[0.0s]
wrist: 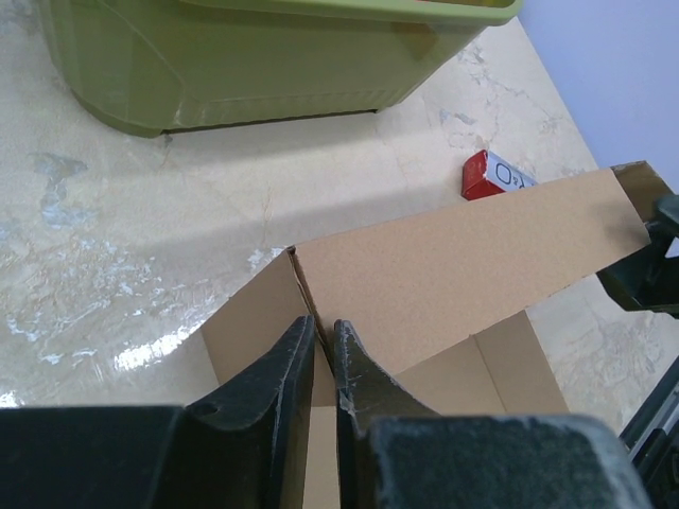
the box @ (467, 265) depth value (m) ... 0.191
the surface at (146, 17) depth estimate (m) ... 0.206
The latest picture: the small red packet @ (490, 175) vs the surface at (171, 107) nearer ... surface at (171, 107)
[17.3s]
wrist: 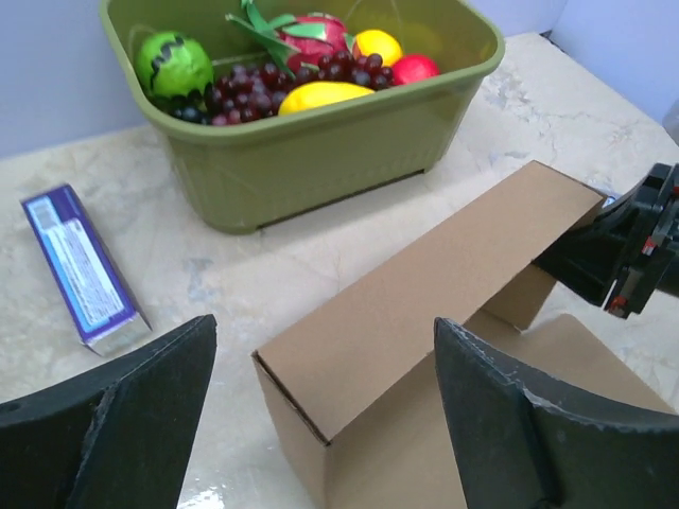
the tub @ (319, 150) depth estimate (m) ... 0.389
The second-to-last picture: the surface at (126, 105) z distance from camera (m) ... 0.277
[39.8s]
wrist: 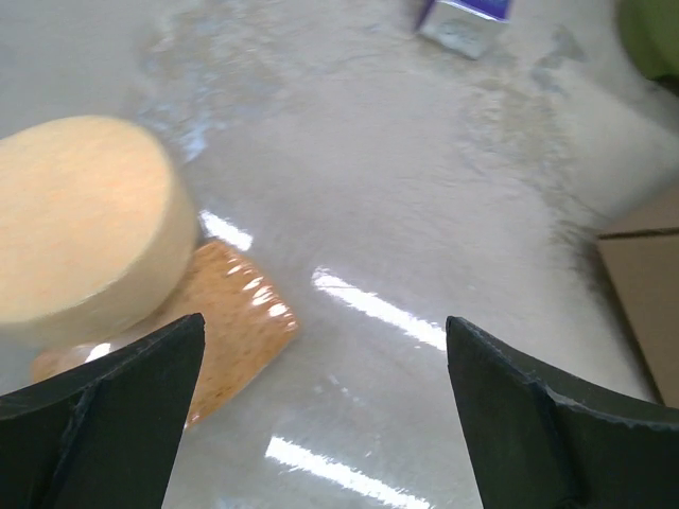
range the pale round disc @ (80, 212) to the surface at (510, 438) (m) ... 0.175
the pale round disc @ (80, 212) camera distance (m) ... 0.168
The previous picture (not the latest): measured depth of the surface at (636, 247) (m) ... 0.275
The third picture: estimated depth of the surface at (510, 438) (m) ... 0.092
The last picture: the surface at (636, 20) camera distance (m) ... 0.301
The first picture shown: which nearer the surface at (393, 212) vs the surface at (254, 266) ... surface at (254, 266)
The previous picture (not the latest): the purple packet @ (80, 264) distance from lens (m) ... 0.382
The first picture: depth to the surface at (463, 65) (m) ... 0.588
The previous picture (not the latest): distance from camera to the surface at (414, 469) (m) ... 0.352
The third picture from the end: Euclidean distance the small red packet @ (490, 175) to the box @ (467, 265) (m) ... 0.310
